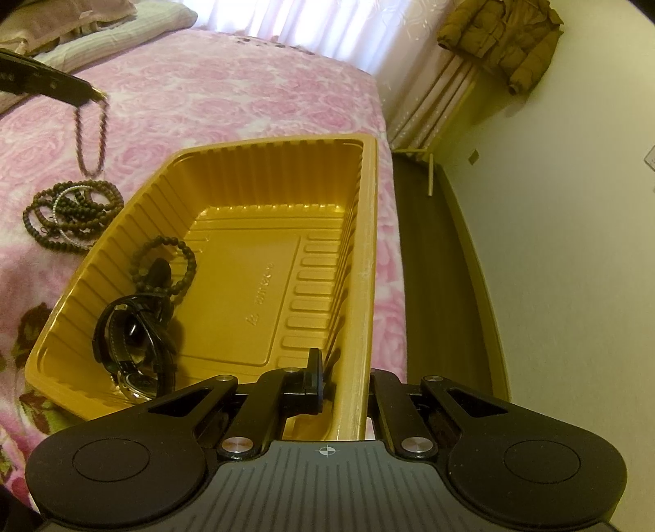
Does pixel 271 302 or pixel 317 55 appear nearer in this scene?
pixel 271 302

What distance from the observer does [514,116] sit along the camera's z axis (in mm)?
1296

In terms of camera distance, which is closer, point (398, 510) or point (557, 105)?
point (398, 510)

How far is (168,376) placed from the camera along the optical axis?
0.528 feet

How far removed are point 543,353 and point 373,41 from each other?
178.5 centimetres

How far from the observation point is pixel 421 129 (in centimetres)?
172.4

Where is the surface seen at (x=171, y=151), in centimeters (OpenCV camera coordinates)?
(-21.5, -18.1, 35.5)

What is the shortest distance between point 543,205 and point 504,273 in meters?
0.36

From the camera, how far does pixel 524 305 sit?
1.06m

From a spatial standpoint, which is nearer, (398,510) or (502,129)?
(398,510)

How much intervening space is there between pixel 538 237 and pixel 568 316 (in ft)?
1.26

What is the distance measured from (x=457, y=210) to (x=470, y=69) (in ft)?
2.96

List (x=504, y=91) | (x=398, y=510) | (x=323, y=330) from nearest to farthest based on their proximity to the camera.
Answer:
1. (x=398, y=510)
2. (x=323, y=330)
3. (x=504, y=91)

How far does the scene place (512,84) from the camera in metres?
1.13

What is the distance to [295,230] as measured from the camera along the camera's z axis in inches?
10.74

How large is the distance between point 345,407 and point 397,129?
202.1 centimetres

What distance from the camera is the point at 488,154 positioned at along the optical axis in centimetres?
150.6

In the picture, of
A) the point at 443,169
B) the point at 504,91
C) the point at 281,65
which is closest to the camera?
the point at 281,65

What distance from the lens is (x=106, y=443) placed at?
0.151 feet

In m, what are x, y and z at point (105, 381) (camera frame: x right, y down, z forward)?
(-0.161, 0.072, 0.171)

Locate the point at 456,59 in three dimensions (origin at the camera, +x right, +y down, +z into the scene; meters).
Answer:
(0.759, -1.315, 1.325)

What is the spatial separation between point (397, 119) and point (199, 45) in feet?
4.42

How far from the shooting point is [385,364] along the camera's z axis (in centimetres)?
27.1
